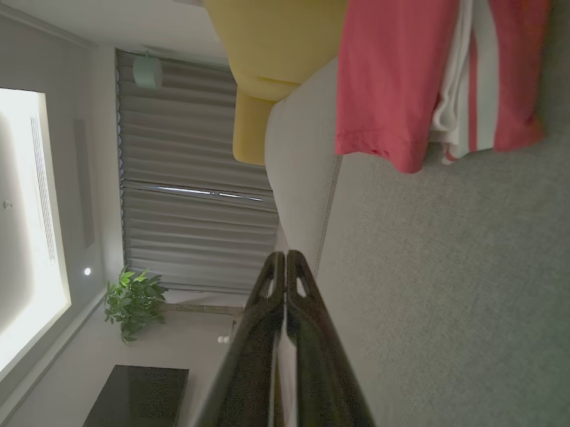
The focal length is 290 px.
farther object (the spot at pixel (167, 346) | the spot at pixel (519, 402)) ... spot at pixel (167, 346)
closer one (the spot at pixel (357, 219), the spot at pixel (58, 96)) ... spot at pixel (357, 219)
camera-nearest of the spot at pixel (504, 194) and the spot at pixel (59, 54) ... spot at pixel (504, 194)
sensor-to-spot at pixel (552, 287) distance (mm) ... 111
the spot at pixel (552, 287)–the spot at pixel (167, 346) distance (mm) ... 3561
